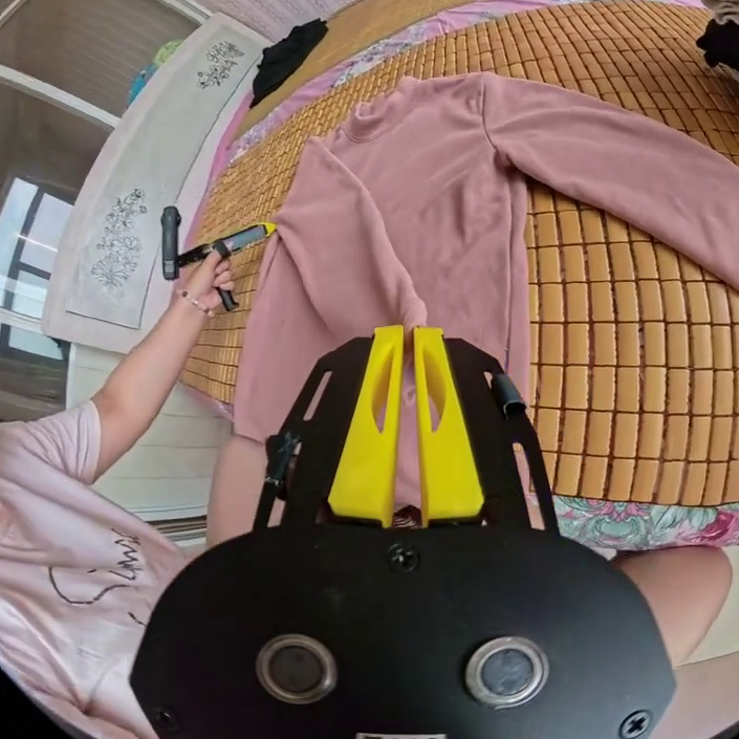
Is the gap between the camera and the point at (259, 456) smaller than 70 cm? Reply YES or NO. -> YES
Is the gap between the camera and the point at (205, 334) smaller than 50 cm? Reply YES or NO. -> NO
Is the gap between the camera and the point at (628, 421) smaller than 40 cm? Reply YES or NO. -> YES
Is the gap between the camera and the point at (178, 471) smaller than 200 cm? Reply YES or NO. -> YES
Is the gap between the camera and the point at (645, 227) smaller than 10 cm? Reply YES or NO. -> NO
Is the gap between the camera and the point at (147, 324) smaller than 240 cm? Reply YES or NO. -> YES
